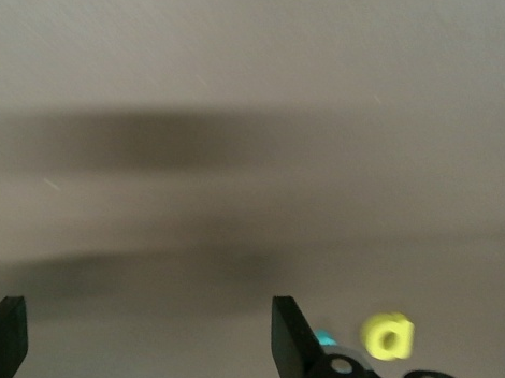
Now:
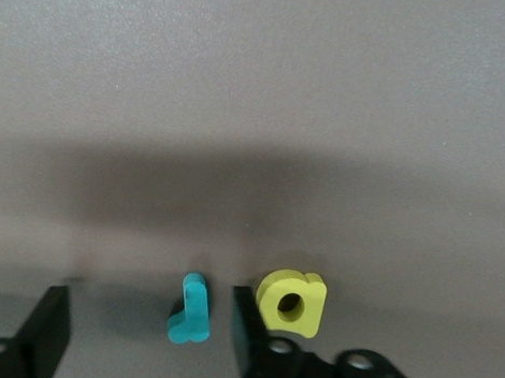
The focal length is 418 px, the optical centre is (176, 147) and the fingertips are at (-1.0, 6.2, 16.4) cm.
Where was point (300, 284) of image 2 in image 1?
[392, 324]
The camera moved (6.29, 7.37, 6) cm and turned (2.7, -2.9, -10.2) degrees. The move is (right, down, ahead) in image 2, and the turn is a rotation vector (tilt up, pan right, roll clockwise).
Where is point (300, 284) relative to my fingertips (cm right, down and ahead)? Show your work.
In image 1: (392, 324)
Lens distortion: small
Corrected for the turn = (392, 324) rotated by (-2.7, 2.9, 10.2) degrees = (386, 392)
Disparity in y = 392 - 284 = 108 px
Pixels from centre = 392 - 147 = 245 px
Depth = (focal length · move down - pixels from centre · move ahead) / disparity = (418 · 7.37 - 245 · 6) / 108 = (3080.66 - 1470) / 108 = 1610.66 / 108 = 14.9 cm
Right of the camera = (x - centre x) · depth / focal length = (300 - 176) · 14.9 / 418 = 4.4 cm
Down from the camera = (y - centre y) · depth / focal length = (284 - 147) · 14.9 / 418 = 4.9 cm
Offset = (right, down, depth) - fingertips = (4.4, 4.9, 14.9) - (-1.0, 6.2, 16.4) = (5.4, -1.3, -1.5) cm
Between the fingers? no
